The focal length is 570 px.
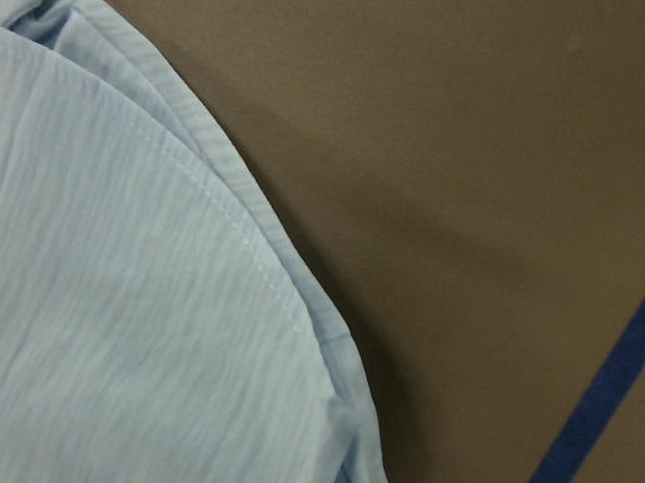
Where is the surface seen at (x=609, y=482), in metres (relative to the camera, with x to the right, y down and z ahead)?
(0.086, 0.072, 0.173)

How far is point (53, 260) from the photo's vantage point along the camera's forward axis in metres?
0.20

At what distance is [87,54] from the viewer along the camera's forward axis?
200mm

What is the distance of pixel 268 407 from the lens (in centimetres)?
18.3

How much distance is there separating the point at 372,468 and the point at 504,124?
109 millimetres

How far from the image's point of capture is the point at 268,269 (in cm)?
18.6

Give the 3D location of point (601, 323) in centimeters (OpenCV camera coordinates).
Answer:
(8.4, 2.4, 17.3)

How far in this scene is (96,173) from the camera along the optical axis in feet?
0.66

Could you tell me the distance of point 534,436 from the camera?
17.8cm

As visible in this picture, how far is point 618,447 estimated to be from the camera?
172 mm

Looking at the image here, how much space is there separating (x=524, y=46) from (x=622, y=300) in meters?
0.08

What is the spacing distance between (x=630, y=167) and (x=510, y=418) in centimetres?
8.4

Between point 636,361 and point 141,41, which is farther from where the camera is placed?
point 141,41

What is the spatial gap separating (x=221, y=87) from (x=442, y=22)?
0.08 meters

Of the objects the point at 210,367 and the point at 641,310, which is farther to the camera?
the point at 210,367

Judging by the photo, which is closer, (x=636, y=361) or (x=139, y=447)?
(x=636, y=361)

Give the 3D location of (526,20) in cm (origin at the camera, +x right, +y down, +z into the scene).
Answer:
(6.3, -6.8, 17.5)

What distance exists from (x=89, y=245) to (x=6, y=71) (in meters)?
0.07

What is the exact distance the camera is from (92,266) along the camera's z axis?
203mm

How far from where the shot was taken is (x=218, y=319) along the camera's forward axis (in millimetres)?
193

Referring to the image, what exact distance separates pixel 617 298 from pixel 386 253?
70 mm
